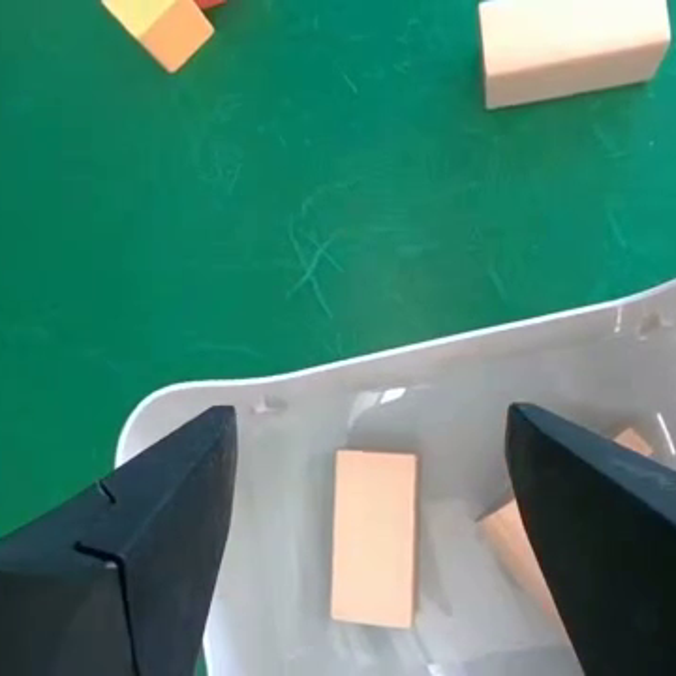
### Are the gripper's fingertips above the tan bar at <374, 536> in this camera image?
yes

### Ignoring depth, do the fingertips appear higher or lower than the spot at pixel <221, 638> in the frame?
higher

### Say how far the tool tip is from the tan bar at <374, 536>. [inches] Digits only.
4.8

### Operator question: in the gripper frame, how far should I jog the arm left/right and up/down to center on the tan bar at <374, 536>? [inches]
0.2 to the right; 3.5 down

